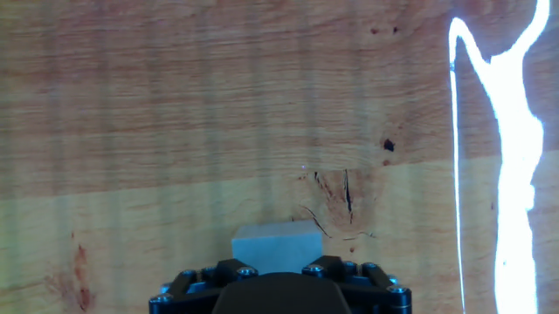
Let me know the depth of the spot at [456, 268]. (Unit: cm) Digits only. 31.8
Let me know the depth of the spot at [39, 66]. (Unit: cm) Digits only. 31.2
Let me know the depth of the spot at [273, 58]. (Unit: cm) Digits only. 31.6
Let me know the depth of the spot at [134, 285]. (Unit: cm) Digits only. 31.2
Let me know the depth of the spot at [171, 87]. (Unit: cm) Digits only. 31.5
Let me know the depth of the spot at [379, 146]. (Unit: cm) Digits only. 31.7
